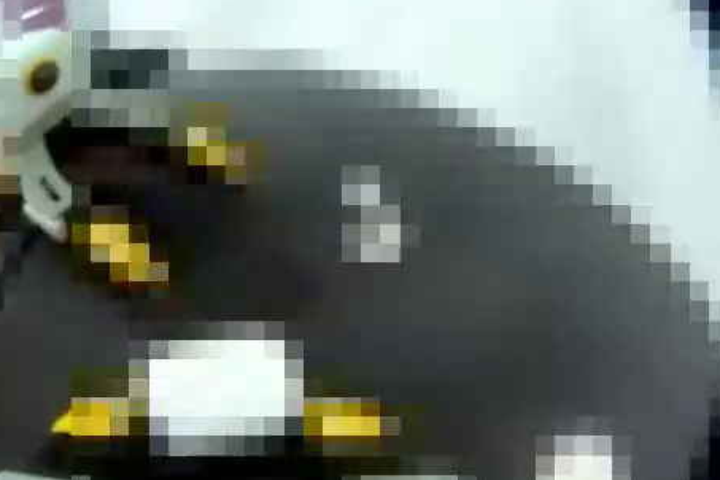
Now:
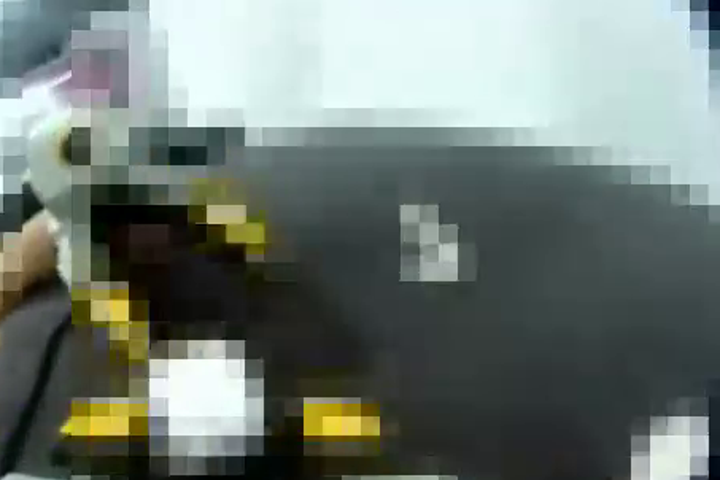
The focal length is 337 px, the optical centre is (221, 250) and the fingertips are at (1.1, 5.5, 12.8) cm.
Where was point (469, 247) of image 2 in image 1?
[412, 227]
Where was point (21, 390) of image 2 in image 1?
out of view
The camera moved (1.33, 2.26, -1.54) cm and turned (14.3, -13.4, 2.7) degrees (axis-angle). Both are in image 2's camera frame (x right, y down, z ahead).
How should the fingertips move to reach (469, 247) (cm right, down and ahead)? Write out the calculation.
Same point in image 1: (412, 227)
Lens distortion: too large to triangulate
Estimated depth ≈ 17.7 cm
Right of the camera ≈ 16.3 cm
Down from the camera ≈ -0.2 cm
Offset = (right, down, depth) - fingertips = (16.3, -0.2, 17.7) - (1.1, 5.5, 12.8) = (15.2, -5.7, 4.9) cm
Is that point where the fingertips would close? no
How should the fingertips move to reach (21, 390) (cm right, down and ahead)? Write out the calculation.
Same point in image 1: out of view, so can't triangulate
Estimated depth ≈ 16.4 cm
Right of the camera ≈ -12.1 cm
Down from the camera ≈ 8.5 cm
Offset = (right, down, depth) - fingertips = (-12.1, 8.5, 16.4) - (1.1, 5.5, 12.8) = (-13.2, 3.0, 3.6) cm
Is that point where the fingertips would close? no
